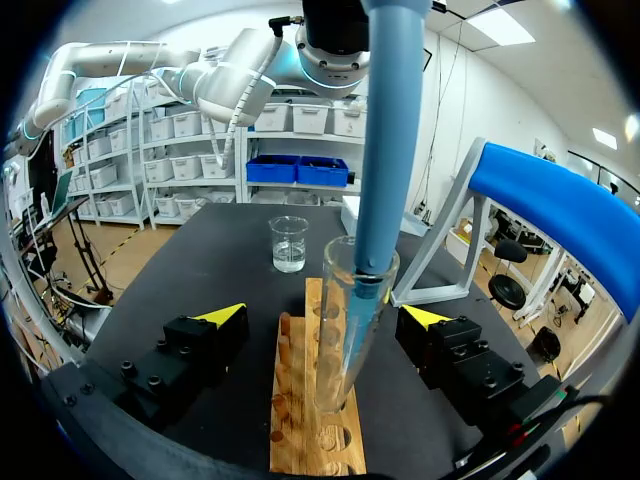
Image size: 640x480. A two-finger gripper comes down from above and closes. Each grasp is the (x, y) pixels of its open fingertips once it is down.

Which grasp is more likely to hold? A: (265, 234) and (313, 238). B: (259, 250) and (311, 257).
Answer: A

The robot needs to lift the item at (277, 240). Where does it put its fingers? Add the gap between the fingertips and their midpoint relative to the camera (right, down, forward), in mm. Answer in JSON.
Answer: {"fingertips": [[264, 238], [313, 238]], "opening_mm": 85, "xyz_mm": [-61, 7, 359]}

